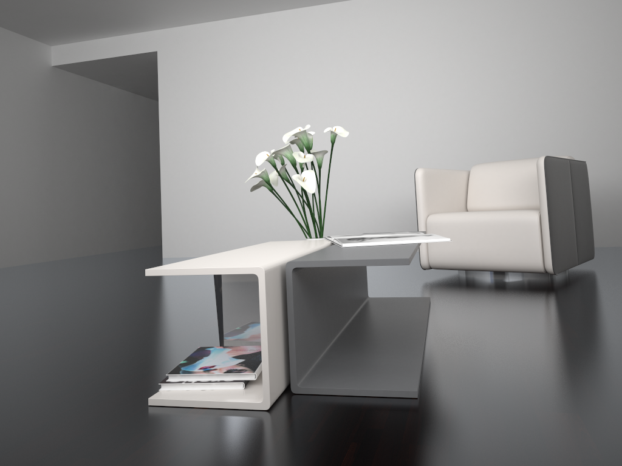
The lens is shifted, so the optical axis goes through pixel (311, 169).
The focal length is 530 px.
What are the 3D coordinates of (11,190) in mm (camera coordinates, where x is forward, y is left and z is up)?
(5598, 3131, -224)

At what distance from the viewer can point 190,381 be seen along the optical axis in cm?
130

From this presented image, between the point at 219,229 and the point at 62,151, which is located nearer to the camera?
the point at 219,229

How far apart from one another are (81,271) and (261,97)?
2.37m

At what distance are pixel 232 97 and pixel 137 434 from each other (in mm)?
4726

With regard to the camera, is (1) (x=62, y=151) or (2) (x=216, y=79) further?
(1) (x=62, y=151)

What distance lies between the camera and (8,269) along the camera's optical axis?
206 inches

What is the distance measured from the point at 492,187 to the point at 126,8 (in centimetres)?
387

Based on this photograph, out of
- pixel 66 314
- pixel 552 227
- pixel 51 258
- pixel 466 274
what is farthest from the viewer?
pixel 51 258

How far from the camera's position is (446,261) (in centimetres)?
306

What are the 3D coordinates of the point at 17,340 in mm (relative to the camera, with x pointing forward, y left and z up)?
(2020, 1107, -647)

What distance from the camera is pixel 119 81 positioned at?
7.09 metres

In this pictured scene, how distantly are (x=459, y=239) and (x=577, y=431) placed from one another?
2.04 m

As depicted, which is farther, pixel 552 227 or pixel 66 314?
pixel 552 227

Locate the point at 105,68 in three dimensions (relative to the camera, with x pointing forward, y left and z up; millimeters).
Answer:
(6464, 2485, 1217)

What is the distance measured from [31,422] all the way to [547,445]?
1063 millimetres

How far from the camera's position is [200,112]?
5.70 meters

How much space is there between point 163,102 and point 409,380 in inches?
199

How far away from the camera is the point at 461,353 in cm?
156

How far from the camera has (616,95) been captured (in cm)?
462

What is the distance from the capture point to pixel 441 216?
3100 millimetres

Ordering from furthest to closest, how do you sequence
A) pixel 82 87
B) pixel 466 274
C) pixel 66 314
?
pixel 82 87 → pixel 466 274 → pixel 66 314

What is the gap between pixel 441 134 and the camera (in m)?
5.00
